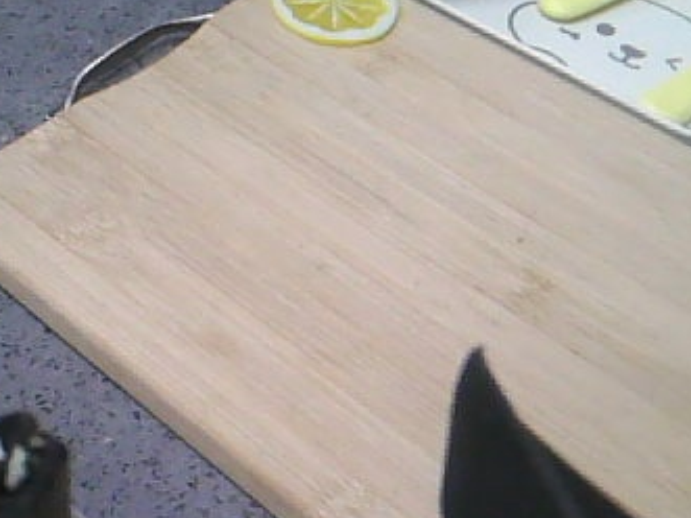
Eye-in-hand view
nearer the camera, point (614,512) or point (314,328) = point (614,512)
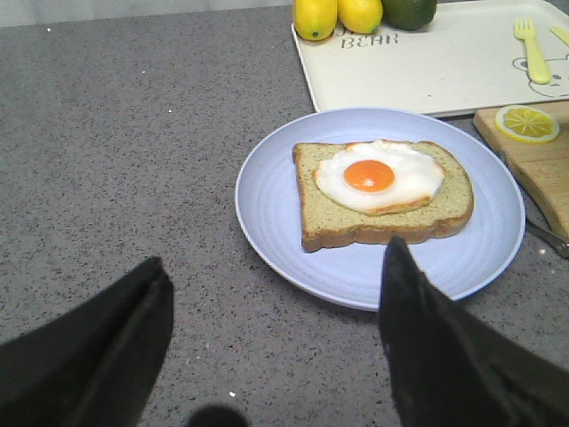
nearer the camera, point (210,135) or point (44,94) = point (210,135)
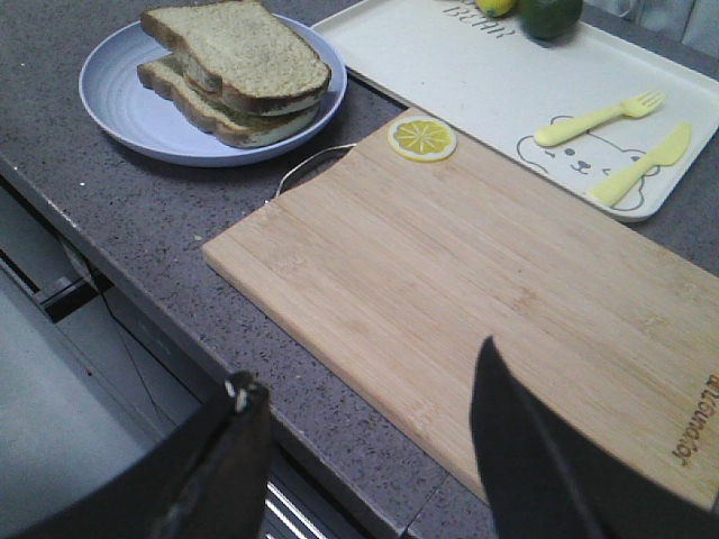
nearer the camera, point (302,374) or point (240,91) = point (302,374)
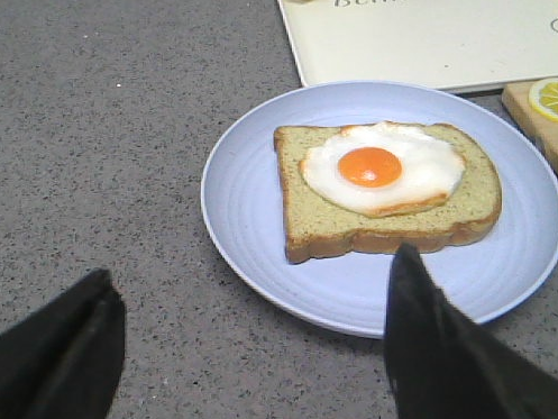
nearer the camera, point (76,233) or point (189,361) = point (189,361)
